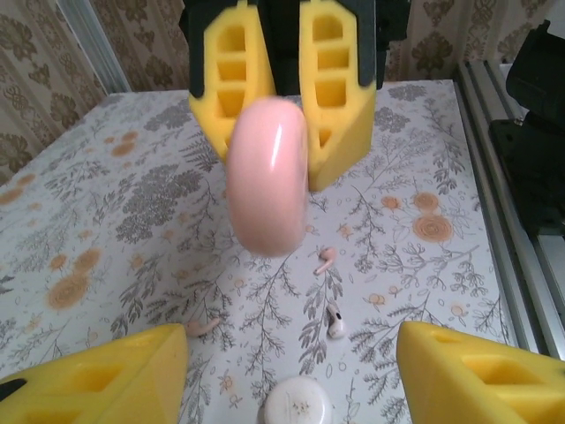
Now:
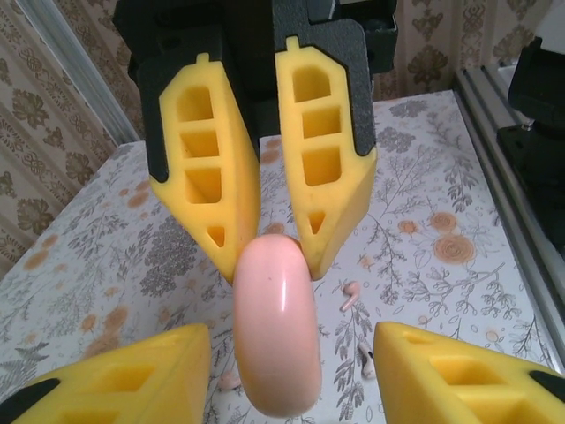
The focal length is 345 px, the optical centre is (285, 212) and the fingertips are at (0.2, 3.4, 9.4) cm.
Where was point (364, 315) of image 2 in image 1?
[336, 280]
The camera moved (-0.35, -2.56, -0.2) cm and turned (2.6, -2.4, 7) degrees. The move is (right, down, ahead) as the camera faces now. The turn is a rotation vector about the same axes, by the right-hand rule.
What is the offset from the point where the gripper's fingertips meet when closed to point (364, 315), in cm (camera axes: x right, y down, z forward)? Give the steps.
Same point in image 1: (336, 280)
Lens distortion: small
Without the rotation = (336, 280) rotated by (-2.6, 2.4, -7) degrees = (360, 289)
Parallax in y = 289 - 315 = -26 px
Pixels from centre = 289 - 212 = 77 px
Depth = (focal length × move down - pixels from centre × move ahead) / parallax = (345 × (-2.56) - 77 × (-0.2)) / (-26) = (-883.2 - (-15.4)) / (-26) = -867.8 / (-26) = 33.4 cm
Right of the camera = (x - centre x) × depth / focal length = (364 - 285) × 33.4 / 345 = 7.6 cm
Down from the camera = (y - centre y) × depth / focal length = (315 - 212) × 33.4 / 345 = 10.0 cm
Offset = (right, down, depth) - fingertips = (7.6, 10.0, 33.4) - (0.2, 3.4, 9.4) = (7.4, 6.6, 24.0) cm
Is that point where the fingertips would close? no
